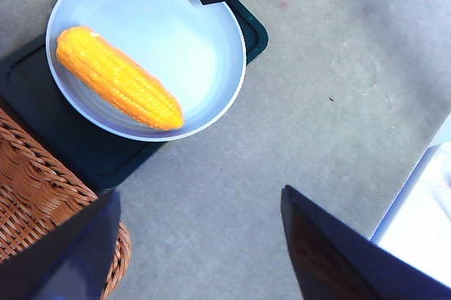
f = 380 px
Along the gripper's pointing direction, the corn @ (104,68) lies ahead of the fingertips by 23 centimetres.
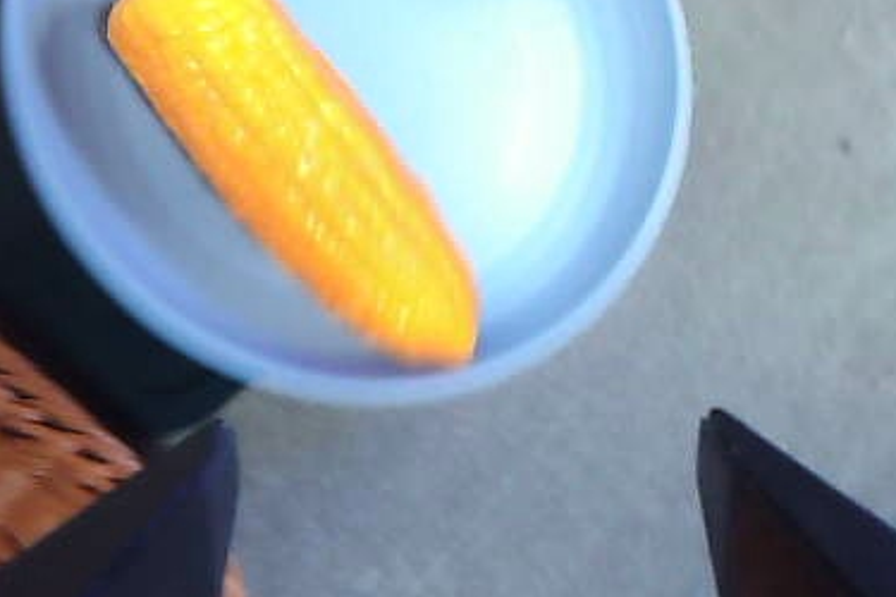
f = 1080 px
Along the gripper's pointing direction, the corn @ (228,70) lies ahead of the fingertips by 19 centimetres.
